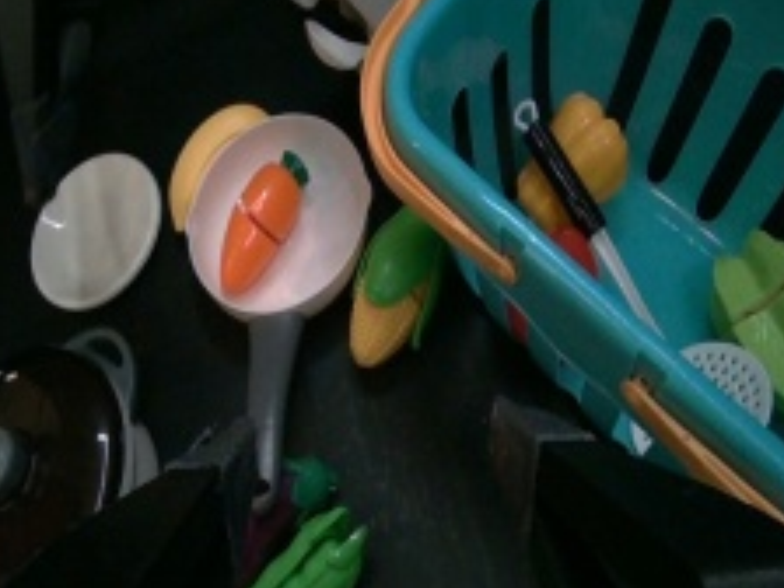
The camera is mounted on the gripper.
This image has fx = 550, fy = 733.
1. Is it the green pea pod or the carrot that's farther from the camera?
The carrot.
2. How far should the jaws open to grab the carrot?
Around 32 millimeters.
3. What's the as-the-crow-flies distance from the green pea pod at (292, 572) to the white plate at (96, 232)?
Around 255 millimeters.
